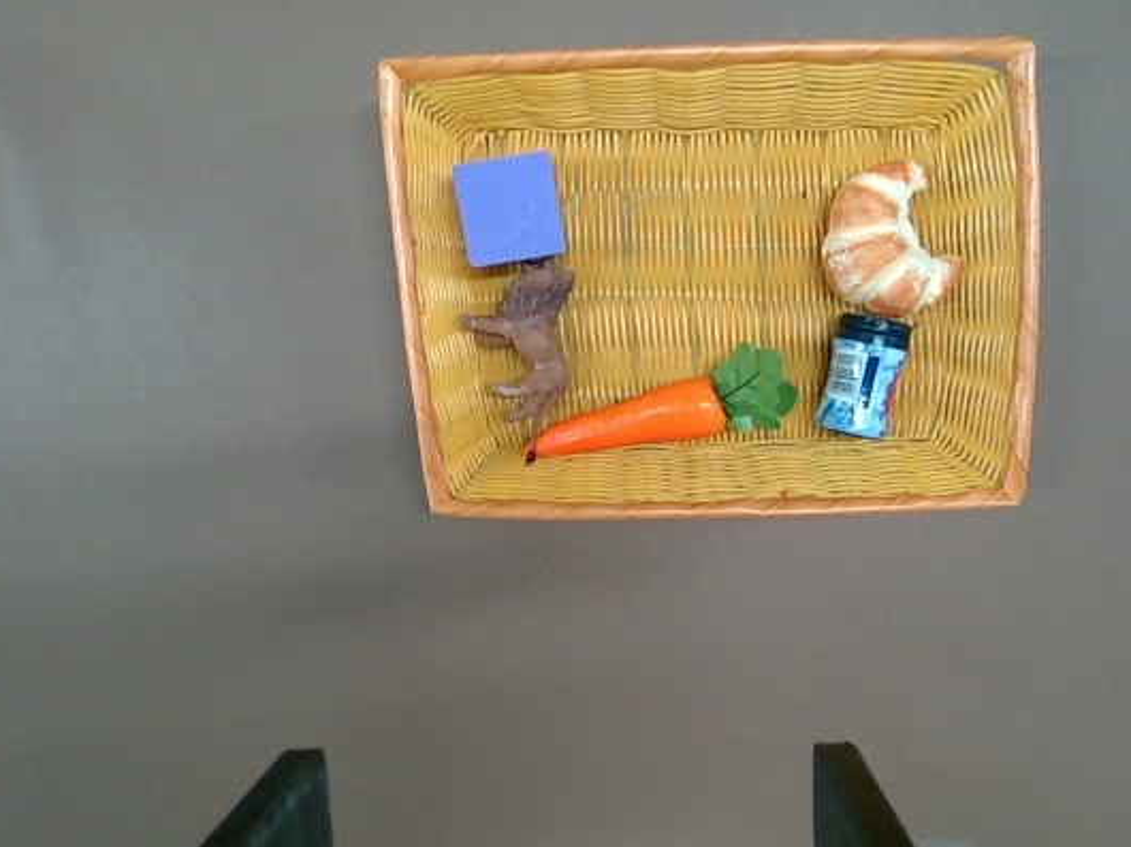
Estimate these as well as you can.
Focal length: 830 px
[request] Copying the photo's arrangement of the purple cube at pixel (506, 197) and the croissant onto a shelf, which side would the purple cube at pixel (506, 197) occupy, left or right?
[reply] left
[request] A slot cut to match the width of the purple cube at pixel (506, 197) is used for the yellow woven tray at pixel (705, 156). Is the slot too wide or too narrow for it?
[reply] too narrow
[request] Would a gripper moving from the croissant to the purple cube at pixel (506, 197) need to go rightward in the frame?
[reply] no
